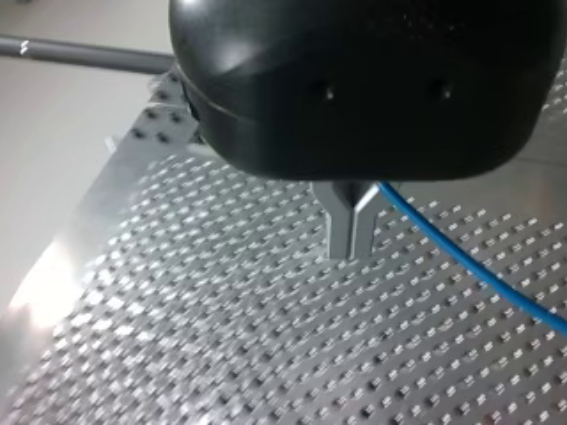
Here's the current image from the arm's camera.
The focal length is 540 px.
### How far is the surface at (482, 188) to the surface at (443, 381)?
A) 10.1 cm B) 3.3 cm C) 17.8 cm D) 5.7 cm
C

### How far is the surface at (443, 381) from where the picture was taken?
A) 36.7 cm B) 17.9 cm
A

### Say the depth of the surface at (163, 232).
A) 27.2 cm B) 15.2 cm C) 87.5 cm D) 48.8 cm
D

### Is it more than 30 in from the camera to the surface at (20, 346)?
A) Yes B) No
B

